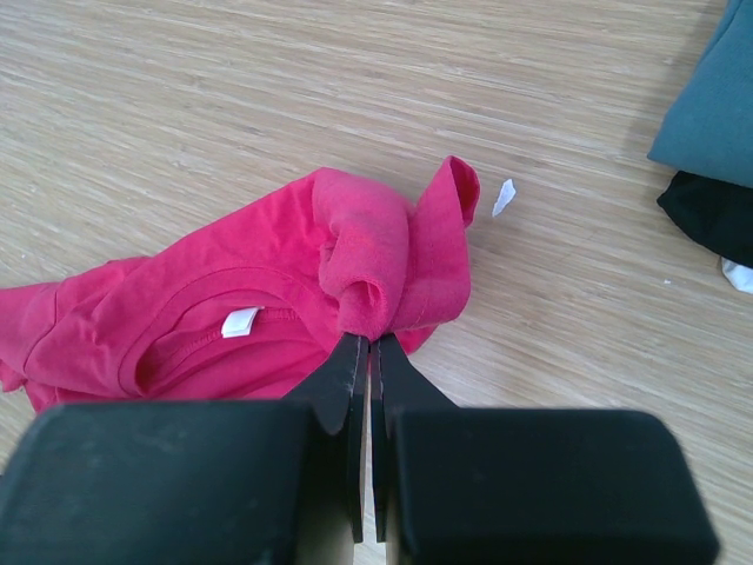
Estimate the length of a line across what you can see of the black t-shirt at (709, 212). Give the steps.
Physical size ≈ 3.7 cm
Opposite edges: (701, 245), (718, 180)
Size in the image = √((718 - 701)² + (245 - 180)²) = 67 px
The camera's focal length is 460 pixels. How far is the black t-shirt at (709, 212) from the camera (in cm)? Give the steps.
Depth = focal length × physical size / size in the image = 460 × 3.7 / 67 = 25.4 cm
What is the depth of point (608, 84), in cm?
31.6
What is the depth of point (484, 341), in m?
0.314
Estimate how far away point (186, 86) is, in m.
0.436
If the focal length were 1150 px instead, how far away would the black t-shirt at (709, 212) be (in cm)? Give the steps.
Depth = focal length × physical size / size in the image = 1150 × 3.7 / 67 = 63.5 cm
